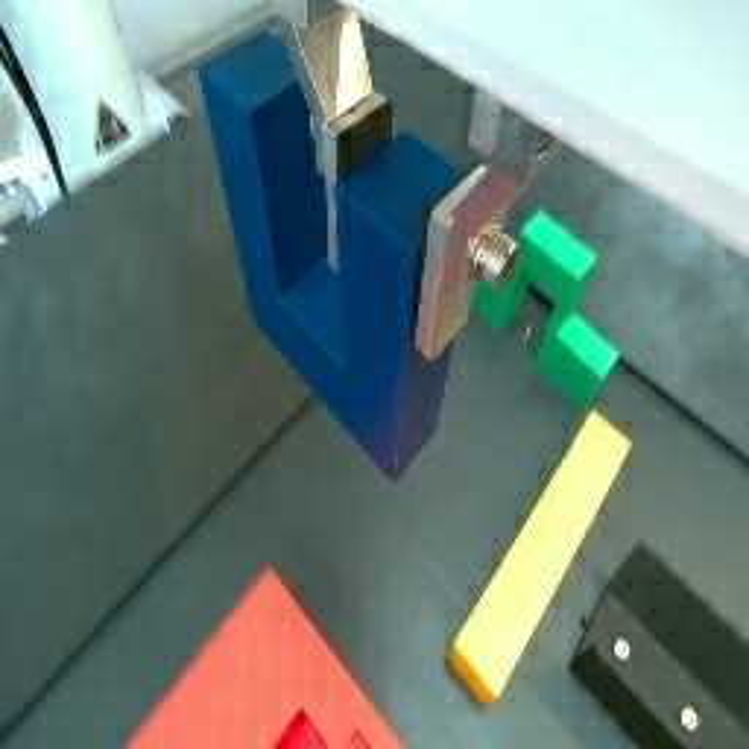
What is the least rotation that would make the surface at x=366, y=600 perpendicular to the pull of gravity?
0 deg
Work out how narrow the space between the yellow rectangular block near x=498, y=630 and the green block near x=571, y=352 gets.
2.7 cm
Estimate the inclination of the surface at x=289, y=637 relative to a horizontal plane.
1 deg
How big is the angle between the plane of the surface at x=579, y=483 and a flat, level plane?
1 deg
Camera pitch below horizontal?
54 deg
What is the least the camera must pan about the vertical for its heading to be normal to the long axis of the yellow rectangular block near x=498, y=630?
47 deg
